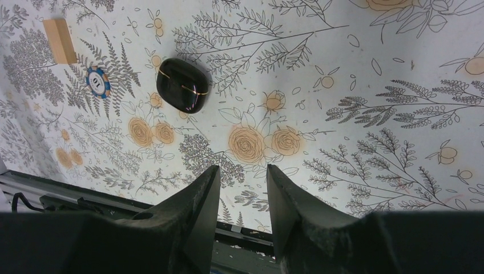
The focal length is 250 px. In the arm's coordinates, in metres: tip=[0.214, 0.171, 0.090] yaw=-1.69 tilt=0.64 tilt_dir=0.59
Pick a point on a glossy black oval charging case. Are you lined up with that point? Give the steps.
Glossy black oval charging case: at (182, 82)
Spot straight below the gripper: (286, 125)
Error right in the picture ~ -0.092 m
Error up in the picture ~ 0.035 m
Picture right, in the arm's axes = (cos(yaw), sin(yaw)) = (cos(-1.69), sin(-1.69)) = (-0.119, -0.993)
Picture up, in the arm's axes = (-sin(yaw), cos(yaw)) = (0.993, -0.119)
Move = error right * picture right + error up * picture up = -0.092 * (-0.119, -0.993) + 0.035 * (0.993, -0.119) = (0.046, 0.087) m
Target = tip + move = (0.214, 0.171) + (0.046, 0.087) = (0.260, 0.258) m
Length of the move = sqrt(0.046**2 + 0.087**2) = 0.098 m
Lined up (within 0.02 m)? 0.098 >= 0.02, so no
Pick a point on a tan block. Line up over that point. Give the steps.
Tan block: at (56, 28)
Spot straight below the gripper: (286, 125)
Error right in the picture ~ -0.278 m
Error up in the picture ~ 0.086 m
Picture right, in the arm's axes = (cos(yaw), sin(yaw)) = (cos(-1.69), sin(-1.69)) = (-0.119, -0.993)
Picture up, in the arm's axes = (-sin(yaw), cos(yaw)) = (0.993, -0.119)
Move = error right * picture right + error up * picture up = -0.278 * (-0.119, -0.993) + 0.086 * (0.993, -0.119) = (0.118, 0.266) m
Target = tip + move = (0.214, 0.171) + (0.118, 0.266) = (0.332, 0.437) m
Length of the move = sqrt(0.118**2 + 0.266**2) = 0.291 m
Lined up before the move (within 0.02 m)? 0.291 >= 0.02, so no
